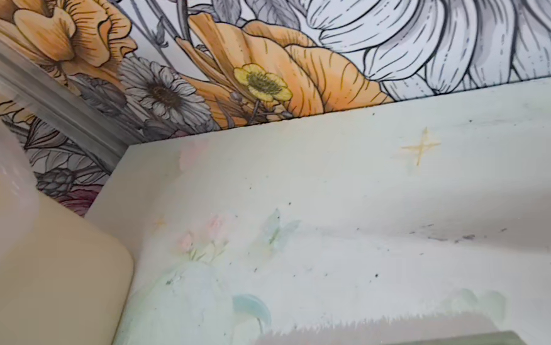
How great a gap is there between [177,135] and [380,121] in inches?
14.97

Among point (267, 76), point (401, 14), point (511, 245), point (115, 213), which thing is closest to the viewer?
point (511, 245)

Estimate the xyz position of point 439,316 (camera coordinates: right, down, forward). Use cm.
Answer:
(9.9, 8.1, 24.2)

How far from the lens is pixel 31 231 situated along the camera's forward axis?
416 mm

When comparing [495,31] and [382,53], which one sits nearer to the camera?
[495,31]

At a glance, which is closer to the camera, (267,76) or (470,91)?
(470,91)

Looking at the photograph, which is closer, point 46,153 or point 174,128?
point 174,128

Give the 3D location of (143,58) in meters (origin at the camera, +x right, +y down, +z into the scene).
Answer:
(-0.145, -0.124, 0.531)

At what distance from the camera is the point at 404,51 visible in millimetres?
342

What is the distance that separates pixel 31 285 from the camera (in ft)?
1.331

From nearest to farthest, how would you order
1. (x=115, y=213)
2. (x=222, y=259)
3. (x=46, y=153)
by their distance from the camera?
(x=222, y=259) → (x=115, y=213) → (x=46, y=153)

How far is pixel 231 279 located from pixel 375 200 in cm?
14.8

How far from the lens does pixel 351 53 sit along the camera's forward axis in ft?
1.229

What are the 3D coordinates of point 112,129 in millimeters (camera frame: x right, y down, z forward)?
(-238, -64, 723)

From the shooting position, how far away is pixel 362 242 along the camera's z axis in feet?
1.038

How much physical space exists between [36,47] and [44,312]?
347mm

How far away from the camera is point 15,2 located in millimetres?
542

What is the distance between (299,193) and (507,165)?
0.189 metres

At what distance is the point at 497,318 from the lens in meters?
0.222

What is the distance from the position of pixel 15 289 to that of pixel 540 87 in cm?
43.5

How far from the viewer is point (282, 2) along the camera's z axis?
36.1 centimetres

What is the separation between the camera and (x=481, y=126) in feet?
0.966

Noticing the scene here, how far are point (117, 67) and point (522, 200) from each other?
495 millimetres
